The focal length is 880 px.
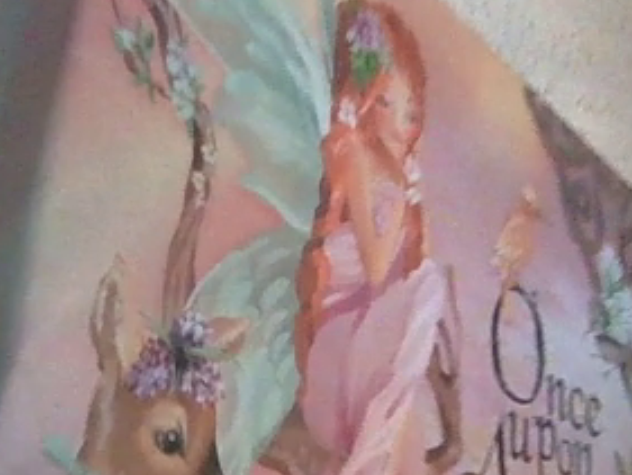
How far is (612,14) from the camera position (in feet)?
1.867

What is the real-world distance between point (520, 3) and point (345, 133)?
1.074ft

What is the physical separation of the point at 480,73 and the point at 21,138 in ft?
0.425

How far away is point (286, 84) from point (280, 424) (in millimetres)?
57

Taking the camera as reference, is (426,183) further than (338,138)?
Yes

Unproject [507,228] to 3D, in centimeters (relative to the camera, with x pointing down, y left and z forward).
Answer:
(-0.2, -4.4, 21.3)

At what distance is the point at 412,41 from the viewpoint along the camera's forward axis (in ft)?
0.624

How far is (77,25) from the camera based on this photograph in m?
0.117

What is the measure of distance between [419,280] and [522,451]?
0.053 m

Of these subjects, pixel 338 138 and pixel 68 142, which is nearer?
pixel 68 142

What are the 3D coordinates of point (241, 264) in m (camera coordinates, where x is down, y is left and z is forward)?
(0.004, 0.012, 0.136)

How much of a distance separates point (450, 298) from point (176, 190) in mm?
79

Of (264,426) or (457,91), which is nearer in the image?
(264,426)

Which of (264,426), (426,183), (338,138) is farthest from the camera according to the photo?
(426,183)

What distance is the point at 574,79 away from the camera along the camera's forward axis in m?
0.502

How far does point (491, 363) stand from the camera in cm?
19.8

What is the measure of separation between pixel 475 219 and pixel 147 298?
0.330ft

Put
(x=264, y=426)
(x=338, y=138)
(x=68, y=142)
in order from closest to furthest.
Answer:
(x=68, y=142), (x=264, y=426), (x=338, y=138)

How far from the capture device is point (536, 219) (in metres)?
0.227

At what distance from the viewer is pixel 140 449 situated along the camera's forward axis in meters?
0.115

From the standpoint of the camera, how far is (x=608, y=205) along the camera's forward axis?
0.266 meters

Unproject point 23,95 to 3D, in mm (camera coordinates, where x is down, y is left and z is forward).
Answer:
(-20, 41, 118)

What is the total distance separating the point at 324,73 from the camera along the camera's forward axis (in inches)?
6.36
